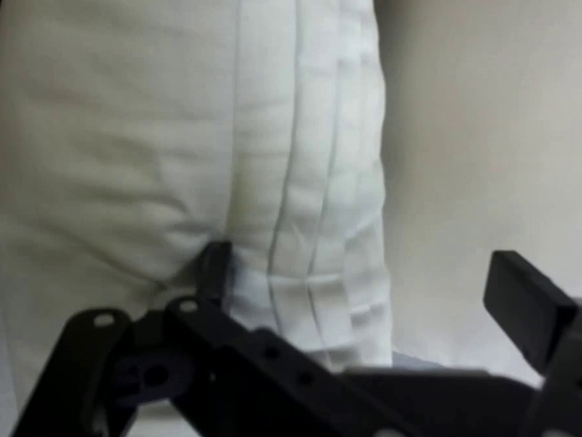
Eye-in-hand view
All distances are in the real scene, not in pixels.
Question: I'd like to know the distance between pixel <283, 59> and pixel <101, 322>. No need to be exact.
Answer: Looks like 9 centimetres.

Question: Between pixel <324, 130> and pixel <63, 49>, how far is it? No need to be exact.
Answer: It comes to 8 centimetres.

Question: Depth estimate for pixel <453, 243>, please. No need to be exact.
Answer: Depth: 22 centimetres.

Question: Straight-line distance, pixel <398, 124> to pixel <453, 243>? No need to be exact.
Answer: Roughly 6 centimetres.

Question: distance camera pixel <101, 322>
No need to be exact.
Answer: It's roughly 10 centimetres from the lens.

